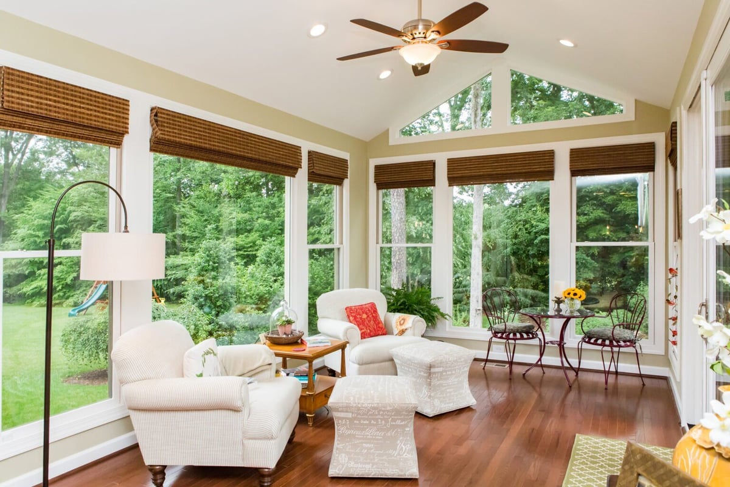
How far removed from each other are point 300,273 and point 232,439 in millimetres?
2570

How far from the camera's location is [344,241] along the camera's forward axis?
5.85 meters

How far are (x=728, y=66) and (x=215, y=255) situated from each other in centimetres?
361

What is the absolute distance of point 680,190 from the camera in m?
3.88

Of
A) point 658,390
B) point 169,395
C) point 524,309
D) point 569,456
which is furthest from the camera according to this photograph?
point 524,309

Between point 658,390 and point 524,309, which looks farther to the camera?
point 524,309

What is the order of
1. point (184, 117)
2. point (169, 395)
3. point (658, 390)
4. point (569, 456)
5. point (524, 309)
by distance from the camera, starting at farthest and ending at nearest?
1. point (524, 309)
2. point (658, 390)
3. point (184, 117)
4. point (569, 456)
5. point (169, 395)

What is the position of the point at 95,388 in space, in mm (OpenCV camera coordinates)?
(-1752, 944, 3225)

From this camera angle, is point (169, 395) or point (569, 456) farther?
point (569, 456)

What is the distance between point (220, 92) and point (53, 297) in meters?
2.06

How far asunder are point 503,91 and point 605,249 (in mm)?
2047

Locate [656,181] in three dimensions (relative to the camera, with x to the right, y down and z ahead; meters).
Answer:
(2.89, -0.61, 4.93)

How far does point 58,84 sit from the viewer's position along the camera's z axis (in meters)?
2.91

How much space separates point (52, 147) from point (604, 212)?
193 inches

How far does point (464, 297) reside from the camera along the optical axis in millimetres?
5840

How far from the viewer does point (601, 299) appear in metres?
5.15

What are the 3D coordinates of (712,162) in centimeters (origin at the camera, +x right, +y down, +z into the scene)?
(200, -47, 286)

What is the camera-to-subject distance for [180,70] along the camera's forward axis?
3723 millimetres

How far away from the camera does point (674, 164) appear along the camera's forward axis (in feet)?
13.9

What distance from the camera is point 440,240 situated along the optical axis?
5934 mm

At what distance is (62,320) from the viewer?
3078 mm

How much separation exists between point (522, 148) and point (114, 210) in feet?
13.6

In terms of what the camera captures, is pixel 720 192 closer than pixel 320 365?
Yes
